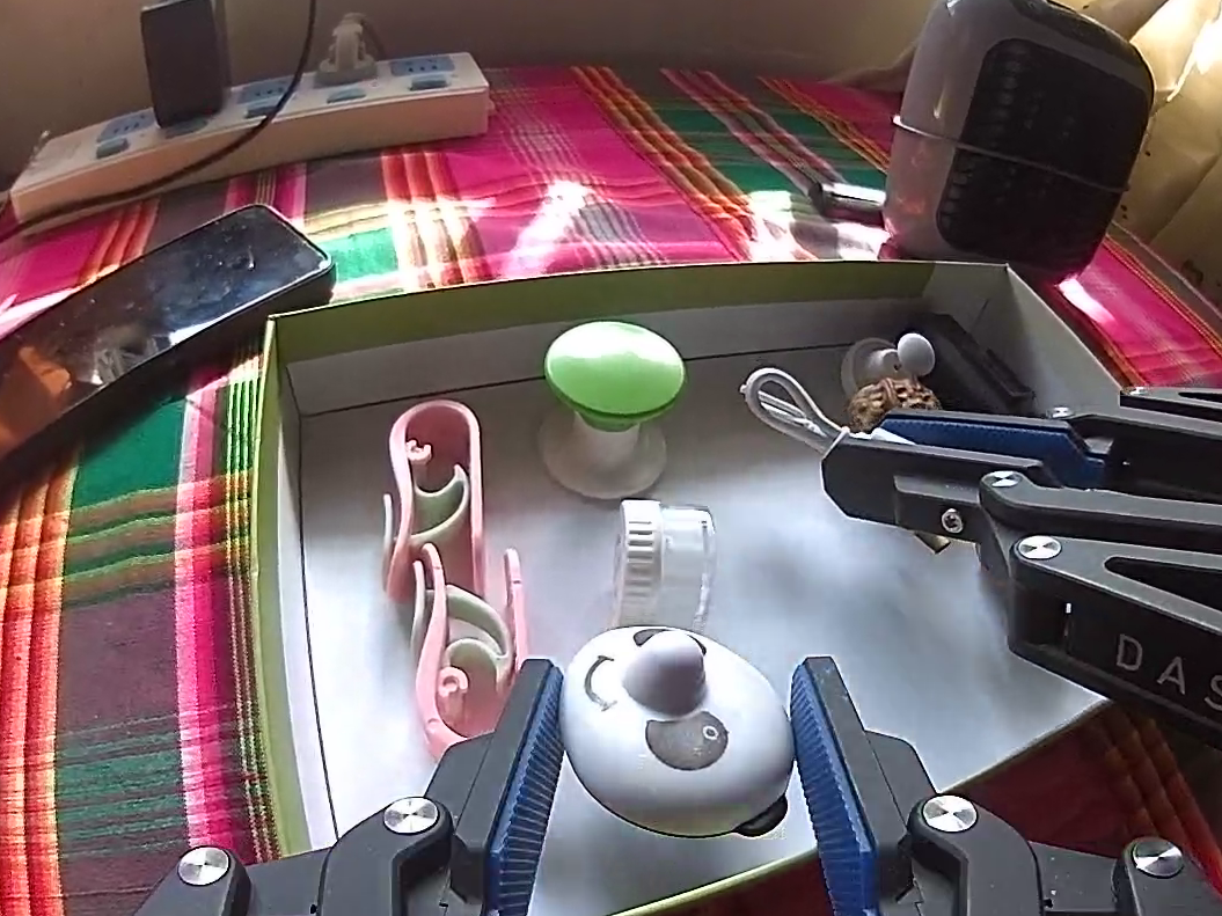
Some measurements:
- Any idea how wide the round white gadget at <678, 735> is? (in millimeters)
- 36 millimeters
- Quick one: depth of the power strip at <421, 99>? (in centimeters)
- 28.5 centimeters
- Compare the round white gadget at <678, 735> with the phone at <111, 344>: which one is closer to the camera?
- the round white gadget
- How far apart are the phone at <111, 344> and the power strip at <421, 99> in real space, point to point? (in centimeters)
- 18.9 centimeters
